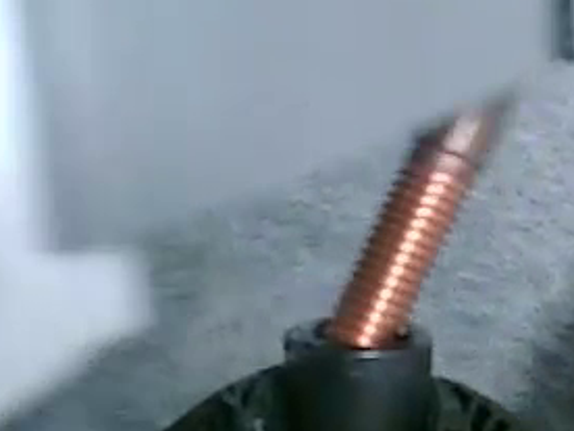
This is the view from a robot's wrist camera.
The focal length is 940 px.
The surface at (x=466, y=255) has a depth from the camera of 33cm.
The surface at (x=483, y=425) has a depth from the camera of 11cm.
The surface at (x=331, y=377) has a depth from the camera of 11cm.
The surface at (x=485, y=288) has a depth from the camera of 32cm.
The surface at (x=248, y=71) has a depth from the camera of 8cm.
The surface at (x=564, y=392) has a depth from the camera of 28cm.
